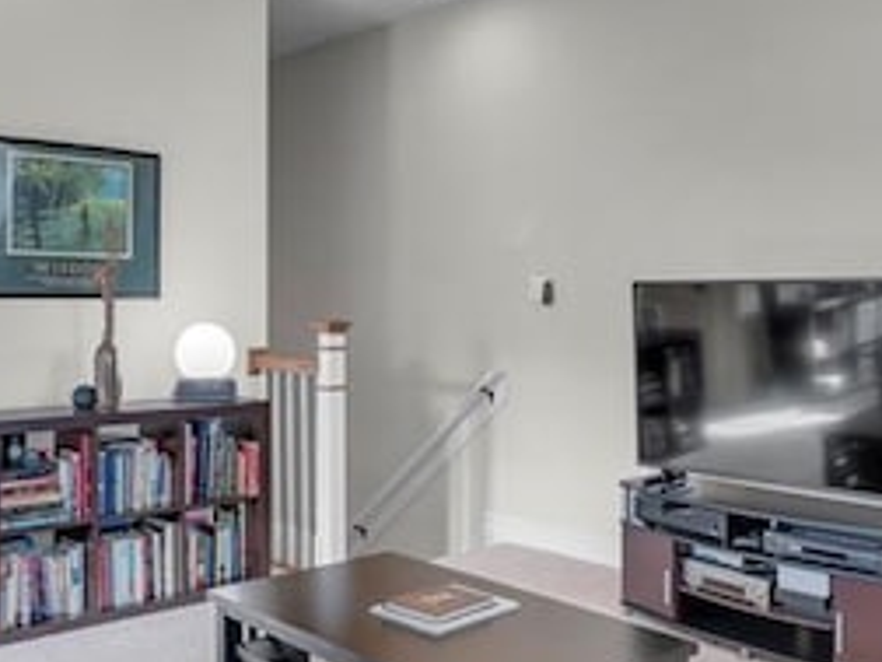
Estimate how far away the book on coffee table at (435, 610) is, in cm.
240.7
